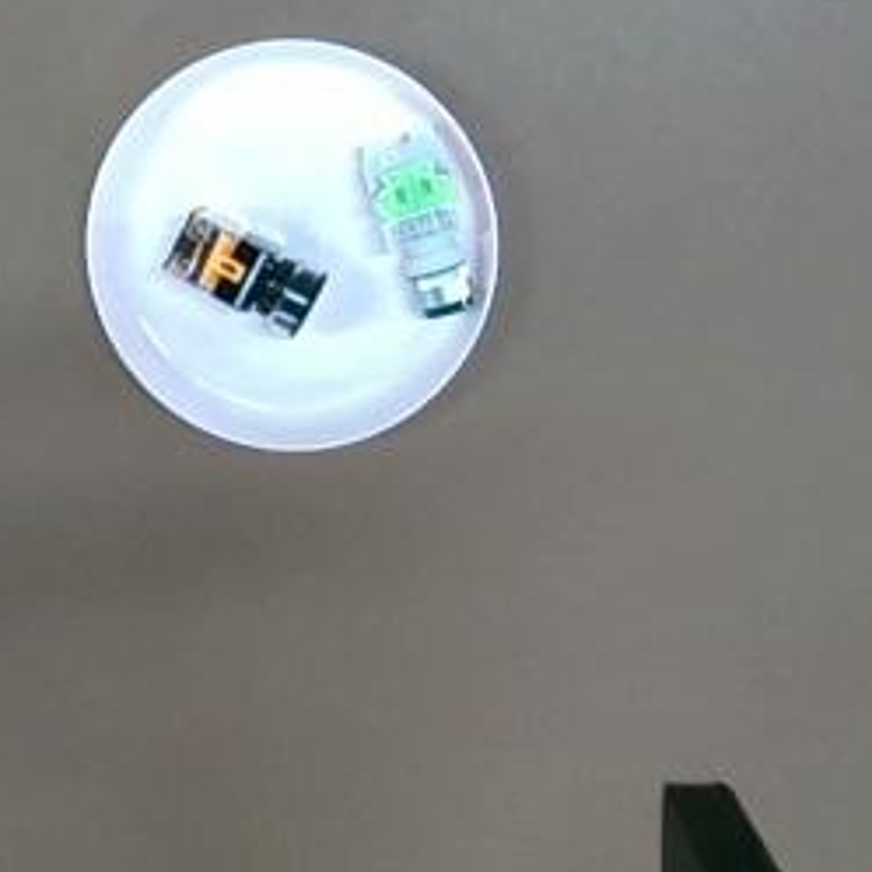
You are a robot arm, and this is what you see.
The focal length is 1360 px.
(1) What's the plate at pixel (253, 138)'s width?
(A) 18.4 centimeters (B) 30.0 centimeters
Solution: A
